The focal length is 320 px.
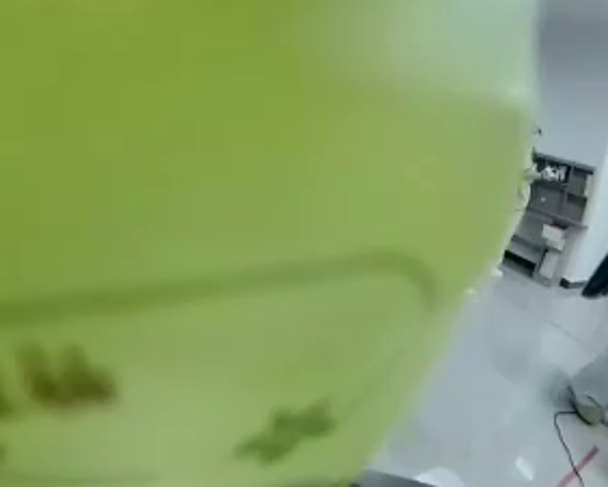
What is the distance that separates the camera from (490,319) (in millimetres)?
2171

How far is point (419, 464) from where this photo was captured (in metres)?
0.962

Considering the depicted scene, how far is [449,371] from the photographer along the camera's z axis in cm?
152.7

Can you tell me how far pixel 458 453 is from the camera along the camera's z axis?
3.389ft

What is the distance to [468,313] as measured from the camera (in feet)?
7.303

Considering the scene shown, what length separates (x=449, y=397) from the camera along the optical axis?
1.338 metres

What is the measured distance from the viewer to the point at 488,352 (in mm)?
1765

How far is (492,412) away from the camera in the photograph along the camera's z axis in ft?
4.211
